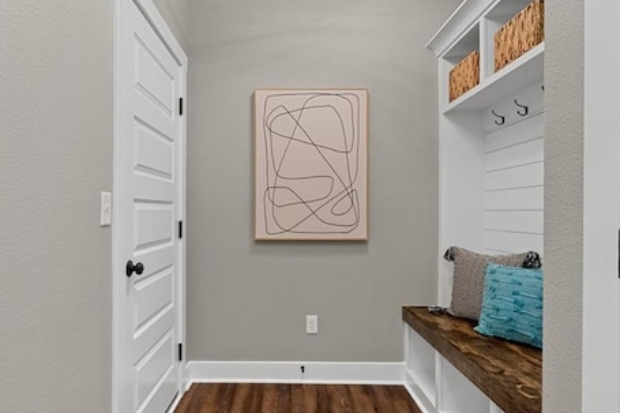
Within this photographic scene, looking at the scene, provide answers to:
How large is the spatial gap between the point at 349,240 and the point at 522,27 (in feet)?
5.13

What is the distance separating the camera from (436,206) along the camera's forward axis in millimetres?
3032

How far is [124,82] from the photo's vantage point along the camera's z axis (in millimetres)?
1737

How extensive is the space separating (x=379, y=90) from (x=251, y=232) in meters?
1.30

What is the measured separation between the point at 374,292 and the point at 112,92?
6.79 feet

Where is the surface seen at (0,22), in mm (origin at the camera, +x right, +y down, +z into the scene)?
(-713, -423, 992)

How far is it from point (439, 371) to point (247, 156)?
1.77 meters

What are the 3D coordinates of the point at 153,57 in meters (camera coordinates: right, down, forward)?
(-0.79, -0.75, 2.20)

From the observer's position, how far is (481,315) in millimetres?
2270

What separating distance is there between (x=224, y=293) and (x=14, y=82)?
2129 mm

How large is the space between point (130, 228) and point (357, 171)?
1.60 m

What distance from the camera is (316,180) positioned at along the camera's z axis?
2945 mm

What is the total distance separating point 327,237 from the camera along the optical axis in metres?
2.96

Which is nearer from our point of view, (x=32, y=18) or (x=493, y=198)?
(x=32, y=18)

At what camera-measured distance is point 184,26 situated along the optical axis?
9.38 feet

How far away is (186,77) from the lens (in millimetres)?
2890

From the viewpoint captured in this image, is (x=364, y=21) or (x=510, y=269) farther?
(x=364, y=21)

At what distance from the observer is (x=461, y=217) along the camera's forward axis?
9.83 feet

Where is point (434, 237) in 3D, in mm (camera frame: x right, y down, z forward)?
(839, 214, 3021)

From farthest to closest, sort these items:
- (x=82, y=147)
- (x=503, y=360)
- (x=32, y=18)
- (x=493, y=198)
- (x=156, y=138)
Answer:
1. (x=493, y=198)
2. (x=156, y=138)
3. (x=503, y=360)
4. (x=82, y=147)
5. (x=32, y=18)

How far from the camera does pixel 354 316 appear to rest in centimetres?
299

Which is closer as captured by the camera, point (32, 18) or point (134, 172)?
point (32, 18)

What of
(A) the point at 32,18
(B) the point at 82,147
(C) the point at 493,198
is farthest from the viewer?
(C) the point at 493,198
